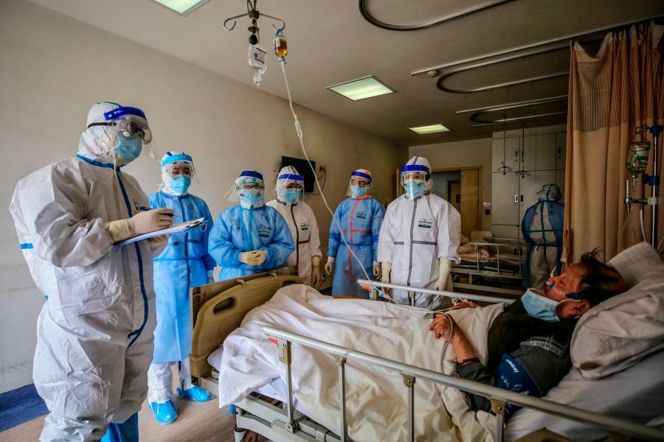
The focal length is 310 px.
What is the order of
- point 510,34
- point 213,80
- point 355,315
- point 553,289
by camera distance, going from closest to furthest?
point 553,289 < point 355,315 < point 510,34 < point 213,80

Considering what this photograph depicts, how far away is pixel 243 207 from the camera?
2.62 meters

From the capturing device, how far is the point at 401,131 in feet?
22.5

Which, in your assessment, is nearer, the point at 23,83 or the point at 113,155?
the point at 113,155

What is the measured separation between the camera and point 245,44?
3055 mm

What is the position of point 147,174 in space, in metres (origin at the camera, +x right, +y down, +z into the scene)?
(-1.83, -0.46, 3.05)

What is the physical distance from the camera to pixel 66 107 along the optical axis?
2.57 meters

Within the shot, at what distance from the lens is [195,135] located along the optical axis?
3.47 m

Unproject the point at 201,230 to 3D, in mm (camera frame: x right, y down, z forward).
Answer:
(-1105, 78, 2592)

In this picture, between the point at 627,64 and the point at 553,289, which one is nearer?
the point at 553,289

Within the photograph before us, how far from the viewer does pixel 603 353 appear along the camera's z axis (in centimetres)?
103

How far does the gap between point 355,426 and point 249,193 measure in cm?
190

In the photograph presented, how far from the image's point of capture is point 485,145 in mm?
7566

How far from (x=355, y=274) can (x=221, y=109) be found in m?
2.59

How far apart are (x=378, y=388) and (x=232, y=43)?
10.6ft

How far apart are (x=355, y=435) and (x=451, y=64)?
146 inches

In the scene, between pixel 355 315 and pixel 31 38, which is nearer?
pixel 355 315

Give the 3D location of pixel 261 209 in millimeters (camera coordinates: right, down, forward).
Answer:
(-614, -100, 2678)

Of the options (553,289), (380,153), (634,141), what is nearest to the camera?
(553,289)

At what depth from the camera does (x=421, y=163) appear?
2.94 m

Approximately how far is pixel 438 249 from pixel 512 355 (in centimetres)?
156

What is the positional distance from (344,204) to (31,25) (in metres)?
3.18

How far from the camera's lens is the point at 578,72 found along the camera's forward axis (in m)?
2.53
